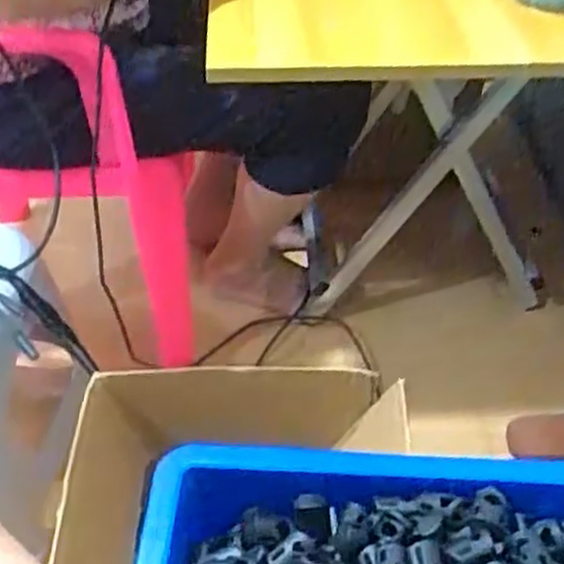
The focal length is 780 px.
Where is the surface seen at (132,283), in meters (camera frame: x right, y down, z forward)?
(-0.231, 0.002, 1.211)

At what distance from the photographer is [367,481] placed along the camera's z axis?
0.330 meters

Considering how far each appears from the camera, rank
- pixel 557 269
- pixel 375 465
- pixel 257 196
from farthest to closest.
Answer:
1. pixel 557 269
2. pixel 257 196
3. pixel 375 465

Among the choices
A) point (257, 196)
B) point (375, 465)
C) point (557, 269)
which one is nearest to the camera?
point (375, 465)

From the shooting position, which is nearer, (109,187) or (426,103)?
(109,187)

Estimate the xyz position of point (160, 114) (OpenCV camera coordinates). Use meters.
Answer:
(-0.142, -0.194, 0.912)

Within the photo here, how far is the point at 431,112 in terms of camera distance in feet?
4.065

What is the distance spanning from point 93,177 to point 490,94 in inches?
18.35

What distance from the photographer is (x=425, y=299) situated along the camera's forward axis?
125.7 cm

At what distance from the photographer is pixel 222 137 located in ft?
3.057

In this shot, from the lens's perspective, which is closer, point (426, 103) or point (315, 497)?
point (315, 497)

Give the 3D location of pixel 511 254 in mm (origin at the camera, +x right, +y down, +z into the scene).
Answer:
(345, -41, 1187)

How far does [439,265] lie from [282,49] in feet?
1.449

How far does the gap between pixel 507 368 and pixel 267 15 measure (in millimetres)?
651

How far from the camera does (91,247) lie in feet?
4.526

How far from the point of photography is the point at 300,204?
1.049 m

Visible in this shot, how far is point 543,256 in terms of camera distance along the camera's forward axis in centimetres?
116.4

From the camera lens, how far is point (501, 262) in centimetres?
120.4

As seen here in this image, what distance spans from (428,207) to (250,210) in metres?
0.282

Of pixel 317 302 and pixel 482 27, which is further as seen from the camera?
pixel 317 302

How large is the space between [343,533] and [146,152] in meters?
0.711

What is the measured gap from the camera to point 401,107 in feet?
4.089

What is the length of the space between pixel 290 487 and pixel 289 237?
3.262ft
